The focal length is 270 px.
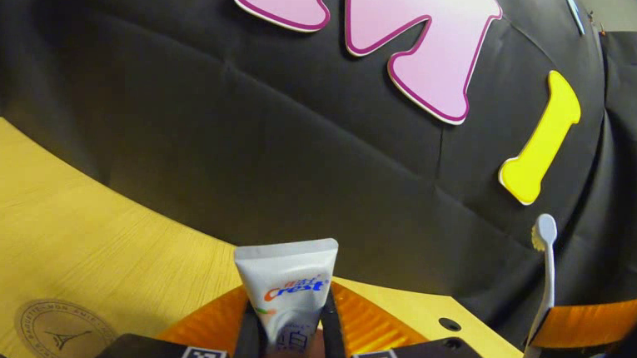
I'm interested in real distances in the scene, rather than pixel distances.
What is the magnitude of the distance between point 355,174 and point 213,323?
0.295m

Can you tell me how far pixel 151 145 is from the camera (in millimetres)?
305

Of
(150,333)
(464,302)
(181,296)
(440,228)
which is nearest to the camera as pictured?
(150,333)

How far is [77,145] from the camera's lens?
0.289 meters

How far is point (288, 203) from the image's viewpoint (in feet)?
1.205

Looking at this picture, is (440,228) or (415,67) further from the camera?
(440,228)

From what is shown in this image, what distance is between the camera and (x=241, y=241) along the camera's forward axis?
1.292ft

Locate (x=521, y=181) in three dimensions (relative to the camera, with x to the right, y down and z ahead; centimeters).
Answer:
(41.3, 1.1, 42.6)

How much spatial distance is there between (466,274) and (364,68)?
0.544 meters

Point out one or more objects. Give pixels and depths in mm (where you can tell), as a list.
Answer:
- orange ribbed cup (194,326): 84 mm
- toothbrush (547,232)
- white toothpaste tube (287,281): 92 mm
- round coaster (62,340)
- light wooden table (39,236)

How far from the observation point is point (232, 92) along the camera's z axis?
0.286 meters

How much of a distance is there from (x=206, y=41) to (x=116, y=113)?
0.558ft

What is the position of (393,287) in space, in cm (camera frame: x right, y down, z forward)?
(15.7, 25.4, 49.3)

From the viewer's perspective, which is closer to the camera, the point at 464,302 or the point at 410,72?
the point at 410,72

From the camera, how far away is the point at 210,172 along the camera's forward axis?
1.096 feet

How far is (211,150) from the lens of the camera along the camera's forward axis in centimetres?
31.8

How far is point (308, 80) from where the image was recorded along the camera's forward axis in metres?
0.293

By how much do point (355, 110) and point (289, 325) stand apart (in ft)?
0.925
